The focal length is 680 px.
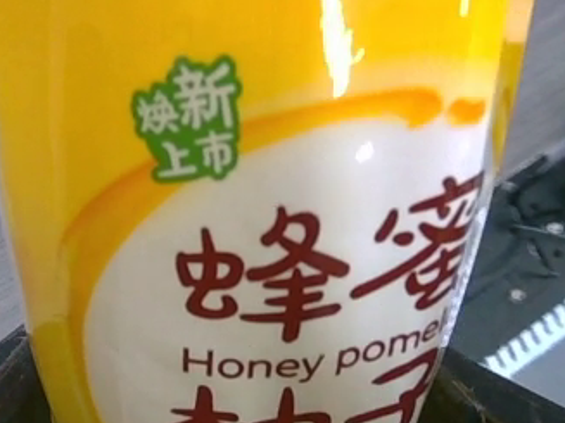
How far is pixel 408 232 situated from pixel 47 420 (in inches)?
2.93

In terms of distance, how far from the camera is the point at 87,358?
76mm

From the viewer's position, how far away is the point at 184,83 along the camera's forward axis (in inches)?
2.31

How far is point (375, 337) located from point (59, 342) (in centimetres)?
3.7

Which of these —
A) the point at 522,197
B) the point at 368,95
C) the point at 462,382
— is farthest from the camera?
the point at 522,197

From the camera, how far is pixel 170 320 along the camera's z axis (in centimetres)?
7.0

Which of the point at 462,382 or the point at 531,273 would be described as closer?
the point at 462,382

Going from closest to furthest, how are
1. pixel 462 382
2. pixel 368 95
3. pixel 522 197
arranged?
pixel 368 95, pixel 462 382, pixel 522 197

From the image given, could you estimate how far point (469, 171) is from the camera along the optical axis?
0.069m

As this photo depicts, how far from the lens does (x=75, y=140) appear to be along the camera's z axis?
63mm

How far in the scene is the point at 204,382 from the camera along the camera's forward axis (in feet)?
0.242

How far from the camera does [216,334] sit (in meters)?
0.070

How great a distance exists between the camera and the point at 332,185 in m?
0.064

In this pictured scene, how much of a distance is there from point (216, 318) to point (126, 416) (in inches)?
0.78

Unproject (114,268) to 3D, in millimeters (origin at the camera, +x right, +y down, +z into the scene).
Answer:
(-17, 6, 68)

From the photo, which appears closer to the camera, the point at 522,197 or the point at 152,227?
the point at 152,227

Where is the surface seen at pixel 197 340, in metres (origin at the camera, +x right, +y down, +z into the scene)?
(-0.009, 0.014, 0.071)

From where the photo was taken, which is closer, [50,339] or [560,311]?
[50,339]

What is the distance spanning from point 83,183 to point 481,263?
45.8 centimetres

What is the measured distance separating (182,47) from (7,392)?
0.062 meters

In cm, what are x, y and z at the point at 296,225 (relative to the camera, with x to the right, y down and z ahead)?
(0.1, 0.1, 6.5)

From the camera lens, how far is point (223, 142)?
0.200ft
